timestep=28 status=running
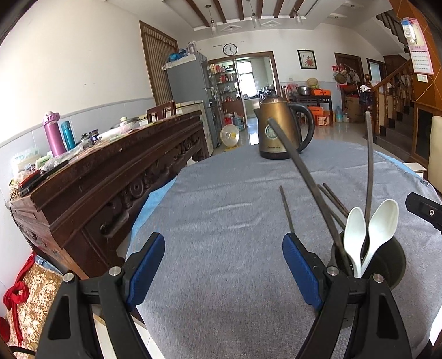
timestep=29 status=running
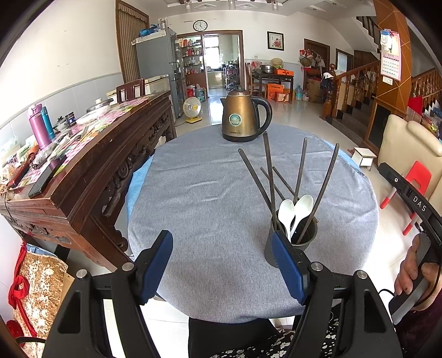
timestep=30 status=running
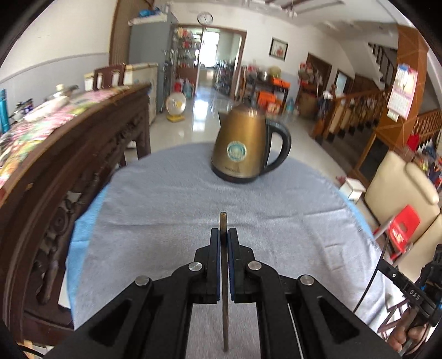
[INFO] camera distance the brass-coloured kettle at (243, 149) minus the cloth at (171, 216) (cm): 5.8
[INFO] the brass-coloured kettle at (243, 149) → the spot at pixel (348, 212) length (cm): 43.4
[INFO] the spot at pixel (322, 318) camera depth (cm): 4.0
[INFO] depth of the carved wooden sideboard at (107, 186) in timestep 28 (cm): 34.2
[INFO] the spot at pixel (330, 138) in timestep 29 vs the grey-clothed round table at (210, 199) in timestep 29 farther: spot at pixel (330, 138) in timestep 29
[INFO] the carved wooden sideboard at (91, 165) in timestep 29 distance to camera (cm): 32.3
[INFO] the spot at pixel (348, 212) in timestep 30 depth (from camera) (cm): 46.9
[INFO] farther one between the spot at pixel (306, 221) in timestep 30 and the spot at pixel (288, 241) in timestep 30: spot at pixel (306, 221) in timestep 30
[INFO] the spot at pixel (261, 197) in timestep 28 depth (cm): 40.5
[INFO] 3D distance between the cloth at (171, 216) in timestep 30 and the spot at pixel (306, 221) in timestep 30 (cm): 34.7
